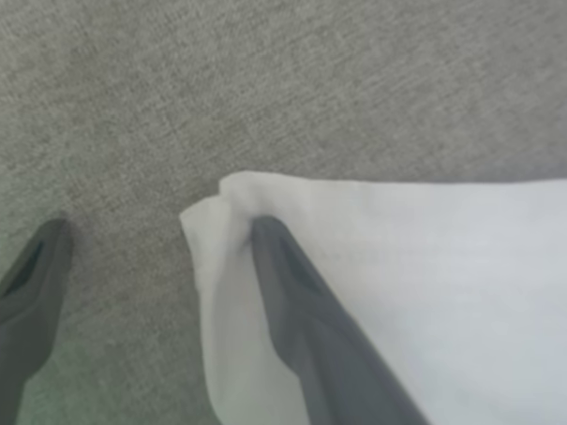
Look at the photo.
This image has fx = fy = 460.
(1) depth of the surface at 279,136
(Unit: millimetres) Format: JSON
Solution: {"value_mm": 102}
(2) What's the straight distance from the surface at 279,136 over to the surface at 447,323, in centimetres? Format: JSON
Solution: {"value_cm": 5.4}
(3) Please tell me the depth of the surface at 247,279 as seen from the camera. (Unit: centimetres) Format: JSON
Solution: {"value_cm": 10.1}
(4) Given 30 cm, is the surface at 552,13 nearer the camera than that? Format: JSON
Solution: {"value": true}
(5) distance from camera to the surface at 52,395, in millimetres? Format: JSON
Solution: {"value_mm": 89}
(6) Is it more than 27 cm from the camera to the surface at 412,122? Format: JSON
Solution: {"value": false}
